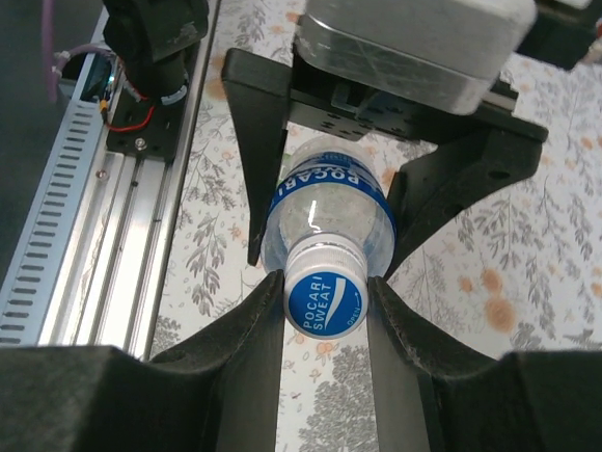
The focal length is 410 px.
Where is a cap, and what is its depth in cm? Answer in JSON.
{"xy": [326, 300], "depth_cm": 13.6}
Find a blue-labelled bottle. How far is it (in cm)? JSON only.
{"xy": [328, 238], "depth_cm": 15.0}
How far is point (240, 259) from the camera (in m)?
0.43
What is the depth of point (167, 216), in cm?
42.8
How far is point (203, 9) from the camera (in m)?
0.39
